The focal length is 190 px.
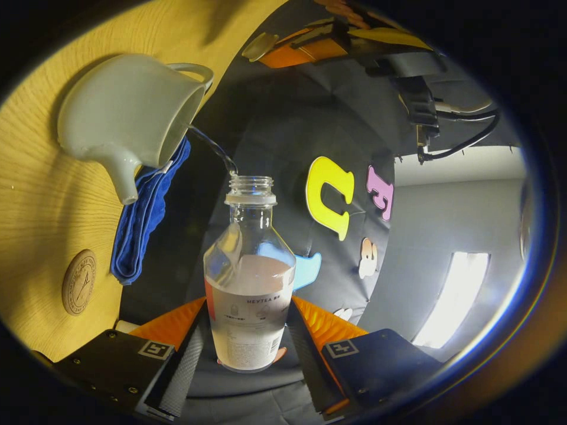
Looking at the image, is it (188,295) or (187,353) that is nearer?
(187,353)

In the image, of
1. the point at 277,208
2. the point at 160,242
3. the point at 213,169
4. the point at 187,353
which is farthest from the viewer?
the point at 277,208

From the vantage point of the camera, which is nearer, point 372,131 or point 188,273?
point 188,273

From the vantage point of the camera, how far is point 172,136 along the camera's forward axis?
82mm

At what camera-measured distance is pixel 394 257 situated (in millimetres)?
1407

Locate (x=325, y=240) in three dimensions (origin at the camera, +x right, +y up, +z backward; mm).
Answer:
(168, -122, -729)

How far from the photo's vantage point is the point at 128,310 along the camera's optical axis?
319 millimetres

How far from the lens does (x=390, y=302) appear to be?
1132 millimetres

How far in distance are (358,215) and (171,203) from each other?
0.812 metres

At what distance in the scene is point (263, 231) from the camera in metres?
0.102

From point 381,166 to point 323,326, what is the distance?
3.901 ft

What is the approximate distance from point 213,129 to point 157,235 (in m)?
0.379

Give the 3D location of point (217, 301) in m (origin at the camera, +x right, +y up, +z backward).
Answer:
(-0.035, -0.056, -0.090)

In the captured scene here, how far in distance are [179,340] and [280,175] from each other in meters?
0.591

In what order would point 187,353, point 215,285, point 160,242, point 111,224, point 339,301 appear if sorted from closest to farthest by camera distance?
point 187,353, point 215,285, point 111,224, point 160,242, point 339,301

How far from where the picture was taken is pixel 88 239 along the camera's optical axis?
0.321 feet

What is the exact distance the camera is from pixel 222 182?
1.682 feet

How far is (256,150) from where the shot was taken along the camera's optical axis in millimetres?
564

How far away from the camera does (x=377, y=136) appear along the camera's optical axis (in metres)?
0.959

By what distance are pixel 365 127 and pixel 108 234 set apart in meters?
1.124

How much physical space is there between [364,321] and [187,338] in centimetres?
151.5

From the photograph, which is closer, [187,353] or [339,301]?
[187,353]

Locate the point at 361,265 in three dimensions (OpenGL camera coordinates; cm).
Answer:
(42.5, -31.0, -91.3)
